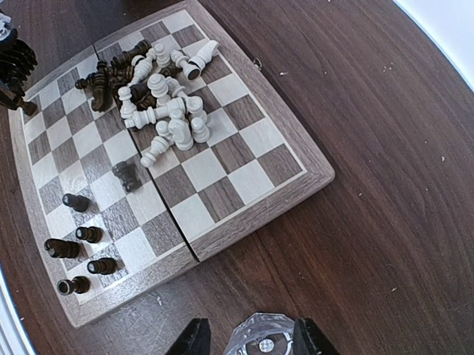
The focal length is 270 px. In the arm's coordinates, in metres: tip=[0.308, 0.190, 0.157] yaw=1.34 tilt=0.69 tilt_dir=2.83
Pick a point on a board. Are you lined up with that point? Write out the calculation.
Board: at (207, 194)
Spot straight below the gripper: (242, 291)
Error right in the image ≈ -0.029 m
Error up in the image ≈ 0.085 m
Image right, in the arm's axes = (cos(yaw), sin(yaw)) = (cos(1.34), sin(1.34)) = (0.229, 0.973)
Image up, in the arm's axes = (-sin(yaw), cos(yaw)) = (-0.973, 0.229)
Move = error right × image right + error up × image up = -0.029 × (0.229, 0.973) + 0.085 × (-0.973, 0.229) = (-0.089, -0.009) m
New position = tip + move = (0.308, 0.190) + (-0.089, -0.009) = (0.219, 0.181) m
Length of the move = √((-0.089)² + (-0.009)²) = 0.089 m
Lined up (within 0.02 m)? 0.089 ≥ 0.02, so no
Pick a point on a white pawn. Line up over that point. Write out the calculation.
White pawn: at (200, 129)
Spot straight below the gripper: (242, 291)
Error right in the image ≈ -0.034 m
Error up in the image ≈ 0.134 m
Image right, in the arm's axes = (cos(yaw), sin(yaw)) = (cos(1.34), sin(1.34)) = (0.229, 0.973)
Image up, in the arm's axes = (-sin(yaw), cos(yaw)) = (-0.973, 0.229)
Move = error right × image right + error up × image up = -0.034 × (0.229, 0.973) + 0.134 × (-0.973, 0.229) = (-0.138, -0.002) m
New position = tip + move = (0.308, 0.190) + (-0.138, -0.002) = (0.170, 0.188) m
Length of the move = √((-0.138)² + (-0.002)²) = 0.138 m
Lined up before the move (within 0.02 m)? 0.138 ≥ 0.02, so no
